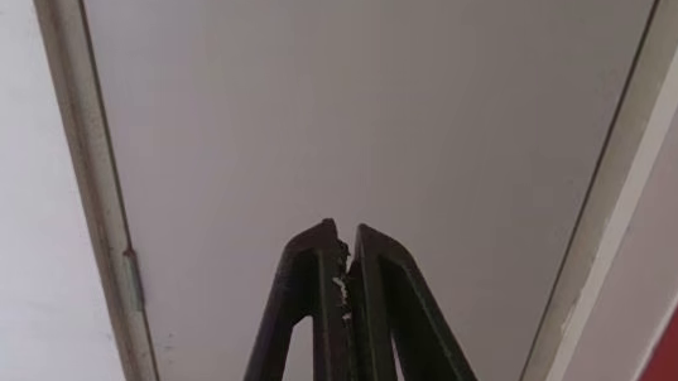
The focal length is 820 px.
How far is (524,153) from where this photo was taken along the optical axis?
2.840 ft

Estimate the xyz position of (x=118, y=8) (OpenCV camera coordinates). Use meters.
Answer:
(-0.205, -0.168, 0.778)

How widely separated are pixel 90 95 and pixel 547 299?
576 mm

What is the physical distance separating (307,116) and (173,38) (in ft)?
0.498

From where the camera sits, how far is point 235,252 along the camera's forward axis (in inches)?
38.39

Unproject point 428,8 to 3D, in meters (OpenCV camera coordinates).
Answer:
(0.079, -0.160, 0.766)

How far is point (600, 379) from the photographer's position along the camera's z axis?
1.047 m

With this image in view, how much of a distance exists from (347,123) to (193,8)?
188mm

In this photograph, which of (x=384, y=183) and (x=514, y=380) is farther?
(x=514, y=380)

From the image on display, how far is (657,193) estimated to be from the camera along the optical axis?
33.61 inches

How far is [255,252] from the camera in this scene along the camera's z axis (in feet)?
3.189

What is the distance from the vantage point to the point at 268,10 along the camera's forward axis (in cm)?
77.3

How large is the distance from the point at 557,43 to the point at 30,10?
1.560 ft

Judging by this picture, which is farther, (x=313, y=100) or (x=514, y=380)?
(x=514, y=380)

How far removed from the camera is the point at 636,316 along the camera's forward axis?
0.969m

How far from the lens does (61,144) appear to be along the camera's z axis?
0.843 m

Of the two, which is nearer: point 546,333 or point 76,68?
point 76,68

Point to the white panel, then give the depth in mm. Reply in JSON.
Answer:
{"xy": [373, 76], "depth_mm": 813}
